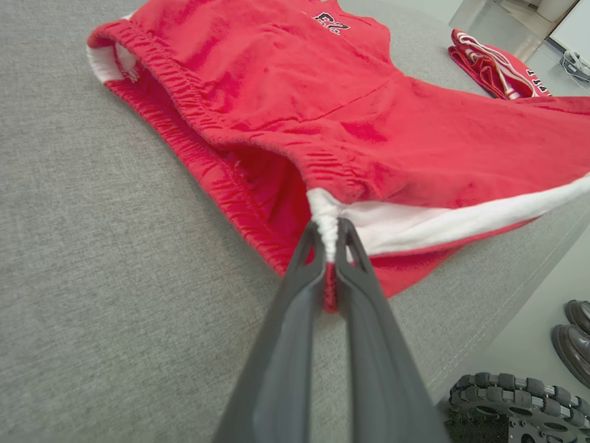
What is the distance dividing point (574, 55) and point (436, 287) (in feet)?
12.352

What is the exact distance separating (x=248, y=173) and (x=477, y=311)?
17.6 centimetres

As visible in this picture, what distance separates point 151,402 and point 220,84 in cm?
17.8

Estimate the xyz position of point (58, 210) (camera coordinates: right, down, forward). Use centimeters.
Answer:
(-10.2, -0.5, 13.6)

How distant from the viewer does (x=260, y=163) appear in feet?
0.525

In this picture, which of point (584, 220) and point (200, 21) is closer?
point (200, 21)

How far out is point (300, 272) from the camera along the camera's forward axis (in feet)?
0.258

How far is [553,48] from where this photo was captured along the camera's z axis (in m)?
2.924

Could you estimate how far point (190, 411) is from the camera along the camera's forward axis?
0.121 metres

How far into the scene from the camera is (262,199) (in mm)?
157

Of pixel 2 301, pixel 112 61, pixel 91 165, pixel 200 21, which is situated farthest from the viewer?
pixel 200 21

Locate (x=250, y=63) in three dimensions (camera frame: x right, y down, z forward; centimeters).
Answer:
(-3.3, -11.7, 22.1)

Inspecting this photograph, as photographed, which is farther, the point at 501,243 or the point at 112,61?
the point at 501,243

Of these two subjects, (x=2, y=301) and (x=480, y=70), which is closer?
(x=2, y=301)

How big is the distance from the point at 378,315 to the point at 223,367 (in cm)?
9.1

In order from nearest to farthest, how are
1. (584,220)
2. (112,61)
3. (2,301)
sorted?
1. (2,301)
2. (112,61)
3. (584,220)

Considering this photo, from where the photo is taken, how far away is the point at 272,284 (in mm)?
153

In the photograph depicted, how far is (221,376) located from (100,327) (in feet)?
0.168

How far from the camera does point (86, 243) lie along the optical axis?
13.4cm

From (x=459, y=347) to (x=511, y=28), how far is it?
4.180 meters

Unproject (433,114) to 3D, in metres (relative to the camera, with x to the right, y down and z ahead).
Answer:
(0.120, -0.093, 0.247)

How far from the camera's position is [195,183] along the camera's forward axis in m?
0.165

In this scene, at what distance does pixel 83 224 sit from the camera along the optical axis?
13.7 cm
